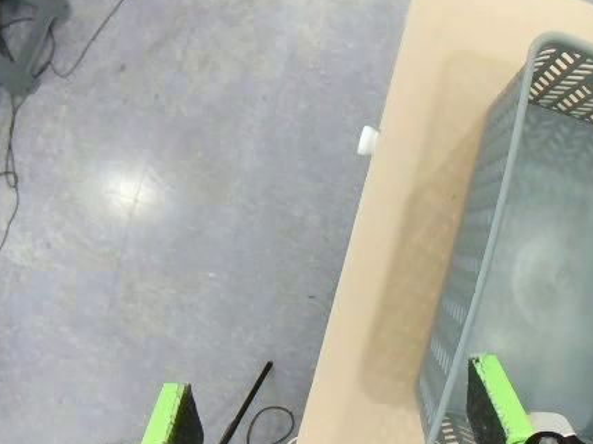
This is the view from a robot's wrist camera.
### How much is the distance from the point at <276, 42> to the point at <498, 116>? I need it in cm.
108 centimeters

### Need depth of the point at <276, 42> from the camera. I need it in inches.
52 inches

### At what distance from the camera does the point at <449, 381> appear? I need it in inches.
11 inches

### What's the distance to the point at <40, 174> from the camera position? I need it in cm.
139 centimeters

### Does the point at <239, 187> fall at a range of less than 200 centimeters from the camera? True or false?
True

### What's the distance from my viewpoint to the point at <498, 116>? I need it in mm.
349 millimeters

